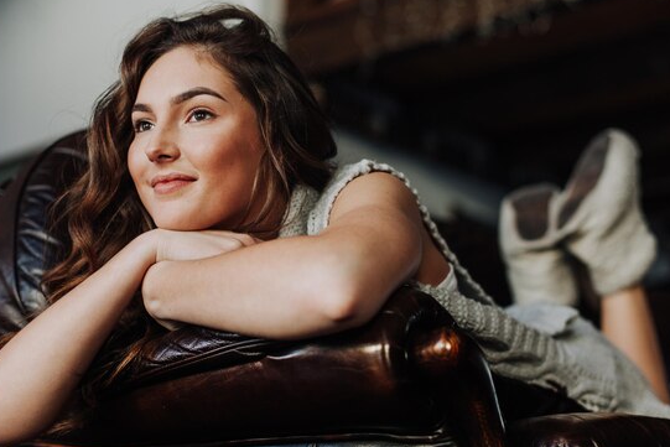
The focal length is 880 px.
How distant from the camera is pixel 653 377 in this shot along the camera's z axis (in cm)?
185

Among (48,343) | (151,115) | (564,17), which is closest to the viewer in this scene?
(48,343)

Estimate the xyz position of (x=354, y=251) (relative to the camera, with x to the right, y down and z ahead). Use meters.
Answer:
(0.02, 0.03, 0.90)

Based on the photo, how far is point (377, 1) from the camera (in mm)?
3935

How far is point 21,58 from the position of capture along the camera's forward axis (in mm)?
4476

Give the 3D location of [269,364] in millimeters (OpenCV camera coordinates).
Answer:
(-68, 147, 922)

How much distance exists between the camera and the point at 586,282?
210 centimetres

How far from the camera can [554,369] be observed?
1.32 m

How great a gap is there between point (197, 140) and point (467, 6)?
8.90ft

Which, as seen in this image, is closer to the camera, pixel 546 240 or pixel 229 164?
pixel 229 164

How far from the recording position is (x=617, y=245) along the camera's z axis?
6.41 feet

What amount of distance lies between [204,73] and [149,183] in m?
0.18

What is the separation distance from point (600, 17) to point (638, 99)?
102 centimetres

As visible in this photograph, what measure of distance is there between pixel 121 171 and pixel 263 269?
0.52 metres

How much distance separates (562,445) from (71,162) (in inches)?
38.3

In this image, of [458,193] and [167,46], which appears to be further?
[458,193]

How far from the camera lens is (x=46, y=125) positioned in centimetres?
433

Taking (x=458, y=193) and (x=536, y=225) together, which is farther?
(x=458, y=193)

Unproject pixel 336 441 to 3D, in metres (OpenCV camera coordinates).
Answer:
(0.00, 0.23, 0.93)

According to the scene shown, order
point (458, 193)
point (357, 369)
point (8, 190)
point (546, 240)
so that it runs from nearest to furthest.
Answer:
point (357, 369), point (8, 190), point (546, 240), point (458, 193)

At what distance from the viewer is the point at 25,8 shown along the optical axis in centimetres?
450

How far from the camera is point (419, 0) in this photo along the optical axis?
3817mm

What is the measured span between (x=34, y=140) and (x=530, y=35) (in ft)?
8.00
